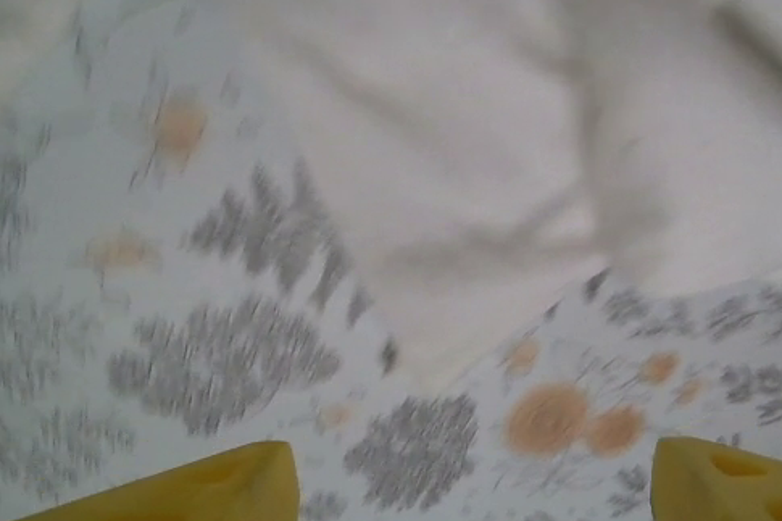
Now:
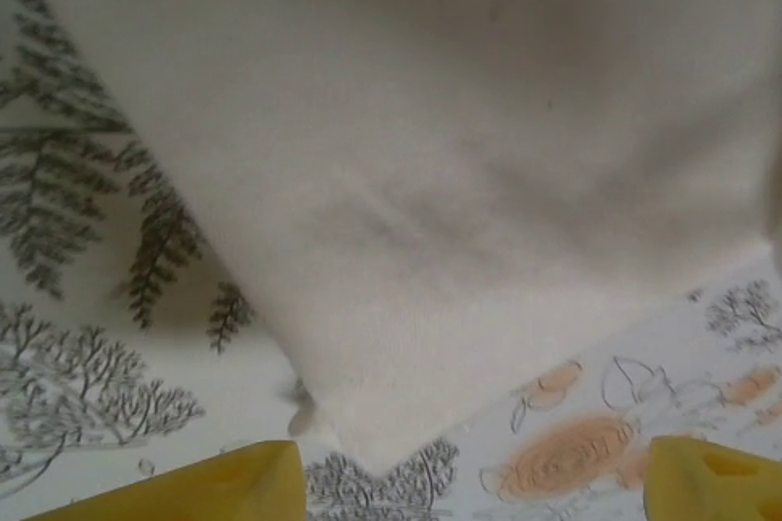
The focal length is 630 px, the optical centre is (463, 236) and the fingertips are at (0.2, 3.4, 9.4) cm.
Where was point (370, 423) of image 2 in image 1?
[420, 366]
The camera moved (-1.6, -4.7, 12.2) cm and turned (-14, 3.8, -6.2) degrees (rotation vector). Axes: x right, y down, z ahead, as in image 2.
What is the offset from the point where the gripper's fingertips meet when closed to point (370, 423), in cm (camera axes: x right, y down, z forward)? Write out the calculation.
Match in image 1: (420, 366)
Lens distortion: small
With the camera's turn undone = (420, 366) rotated by (14, -3.8, 6.2) degrees = (373, 203)
Shift in y = 203 - 423 = -220 px
Pixels from centre = 203 - 236 = -33 px
Depth = (focal length × move down - pixels from centre × move ahead) / shift = (630 × (-4.7) - (-33) × 12.2) / (-220) = (-2961 - (-402.6)) / (-220) = -2558.4 / (-220) = 11.6 cm
Right of the camera = (x - centre x) × depth / focal length = (370 - 463) × 11.6 / 630 = -1.7 cm
Down from the camera = (y - centre y) × depth / focal length = (423 - 236) × 11.6 / 630 = 3.4 cm
Offset = (right, down, depth) - fingertips = (-1.7, 3.4, 11.6) - (0.2, 3.4, 9.4) = (-1.9, 0.0, 2.2) cm
Would closing now pinch that exact spot? no
